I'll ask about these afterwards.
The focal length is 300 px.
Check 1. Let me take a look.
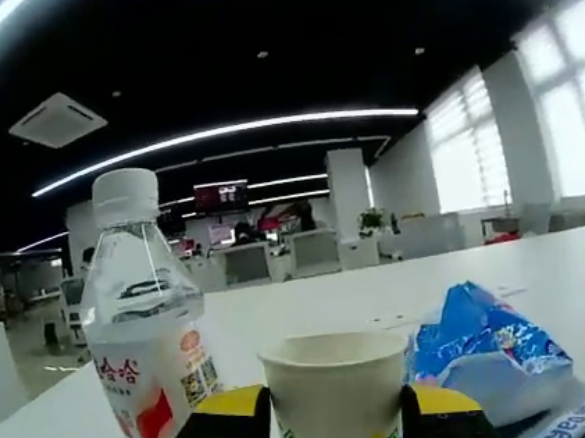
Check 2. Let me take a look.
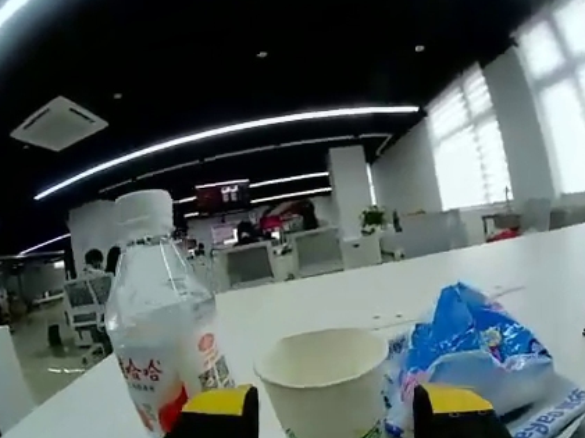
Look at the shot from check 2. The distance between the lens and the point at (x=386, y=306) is 0.47 m.
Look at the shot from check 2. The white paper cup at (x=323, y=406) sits 0.11 m from the camera.
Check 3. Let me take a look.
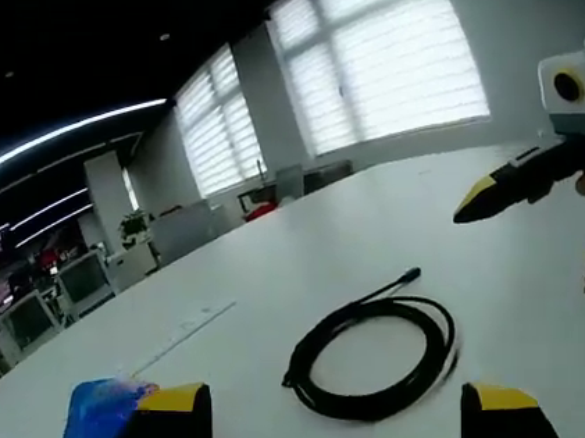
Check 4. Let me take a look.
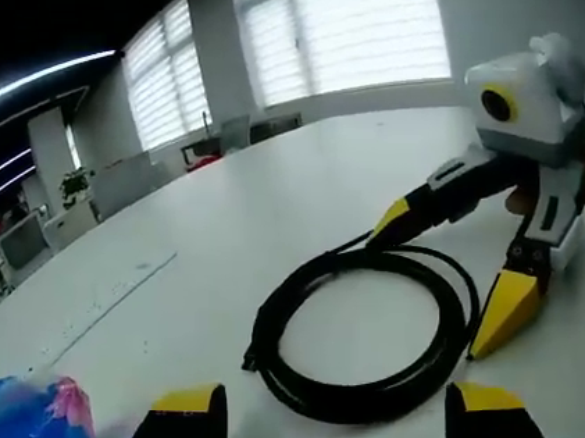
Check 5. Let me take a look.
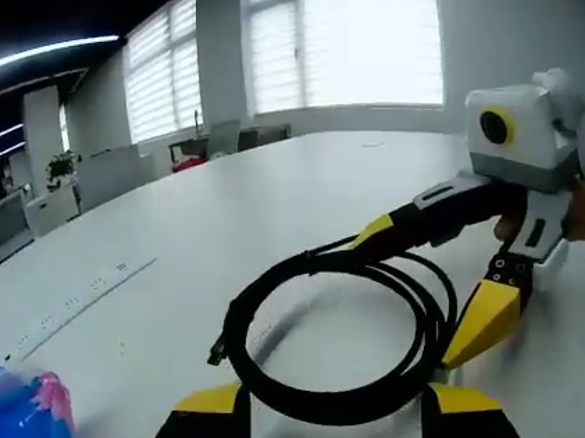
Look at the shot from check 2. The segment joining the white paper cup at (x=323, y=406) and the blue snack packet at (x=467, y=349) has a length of 0.09 m.
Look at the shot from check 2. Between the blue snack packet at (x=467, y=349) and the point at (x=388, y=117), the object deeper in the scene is the point at (x=388, y=117).
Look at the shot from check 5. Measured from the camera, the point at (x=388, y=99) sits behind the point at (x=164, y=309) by 1.75 m.
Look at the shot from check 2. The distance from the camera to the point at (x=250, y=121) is 4.07 m.
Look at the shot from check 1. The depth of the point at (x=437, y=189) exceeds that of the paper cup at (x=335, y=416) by 4.57 m.
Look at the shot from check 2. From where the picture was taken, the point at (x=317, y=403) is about 0.11 m away.
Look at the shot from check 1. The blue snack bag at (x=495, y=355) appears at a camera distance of 0.11 m.
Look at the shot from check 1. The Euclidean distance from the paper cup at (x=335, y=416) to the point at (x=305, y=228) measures 2.80 m.
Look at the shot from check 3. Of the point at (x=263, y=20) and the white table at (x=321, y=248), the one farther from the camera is the point at (x=263, y=20).
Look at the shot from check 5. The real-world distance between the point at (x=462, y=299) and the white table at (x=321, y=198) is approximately 0.31 m.
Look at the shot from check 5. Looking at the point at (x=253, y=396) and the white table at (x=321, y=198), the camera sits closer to the point at (x=253, y=396).
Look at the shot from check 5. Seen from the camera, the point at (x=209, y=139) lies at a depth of 2.53 m.
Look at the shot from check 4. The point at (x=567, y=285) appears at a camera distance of 0.13 m.
